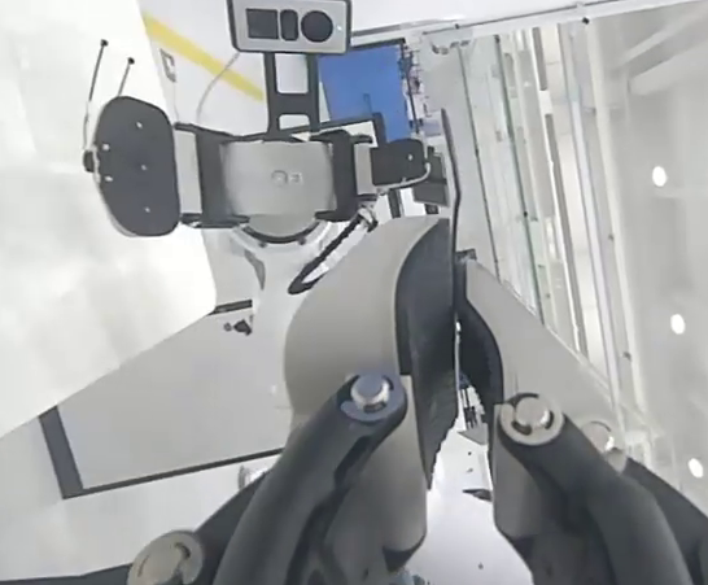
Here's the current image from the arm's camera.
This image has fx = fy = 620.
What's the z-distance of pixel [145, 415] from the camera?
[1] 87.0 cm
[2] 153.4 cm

2

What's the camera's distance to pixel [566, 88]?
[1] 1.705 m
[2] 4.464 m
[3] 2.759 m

2

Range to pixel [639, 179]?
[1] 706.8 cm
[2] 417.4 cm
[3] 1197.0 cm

2

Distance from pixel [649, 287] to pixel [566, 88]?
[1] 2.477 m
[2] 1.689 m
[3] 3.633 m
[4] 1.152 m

2

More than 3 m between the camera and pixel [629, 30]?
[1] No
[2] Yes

2

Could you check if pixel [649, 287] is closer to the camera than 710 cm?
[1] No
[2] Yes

2

